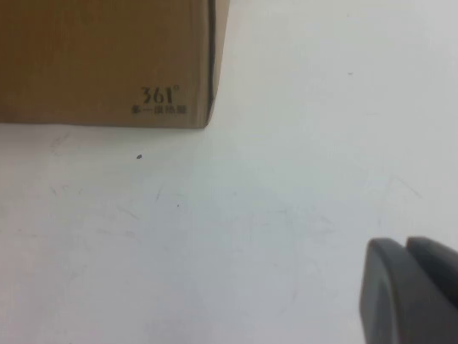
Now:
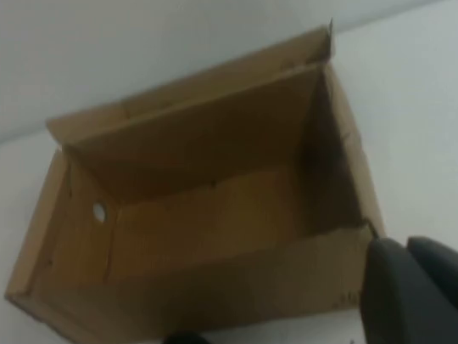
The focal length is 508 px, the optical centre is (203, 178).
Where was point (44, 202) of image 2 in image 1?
out of view
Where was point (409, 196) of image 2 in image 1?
[251, 46]
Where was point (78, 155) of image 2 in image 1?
out of view
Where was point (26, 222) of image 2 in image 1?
out of view
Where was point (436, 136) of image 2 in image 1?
[297, 12]
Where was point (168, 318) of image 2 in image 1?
out of view
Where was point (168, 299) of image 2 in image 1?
out of view
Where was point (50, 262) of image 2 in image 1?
out of view
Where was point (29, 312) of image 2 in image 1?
out of view
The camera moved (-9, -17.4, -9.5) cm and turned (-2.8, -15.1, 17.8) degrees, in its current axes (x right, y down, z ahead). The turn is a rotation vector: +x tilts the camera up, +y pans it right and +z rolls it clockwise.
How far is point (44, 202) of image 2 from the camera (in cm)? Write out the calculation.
In image 1: out of view, so can't triangulate
Depth by eye ~ 54.7 cm
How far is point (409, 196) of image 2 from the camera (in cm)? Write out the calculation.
In image 1: (251, 46)
Lens distortion: small
With the camera's turn undone = (251, 46) rotated by (2.8, 15.1, -17.8) degrees = (341, -19)
Parallax in y = -19 - 196 = -215 px
Pixels from centre = -19 - 178 = -197 px
Depth = (focal length * move down - pixels from centre * move ahead) / parallax = (508 * (-17.4) - (-197) * (-9.5)) / (-215) = (-8839.2 - 1871.5) / (-215) = -10710.7 / (-215) = 49.8 cm
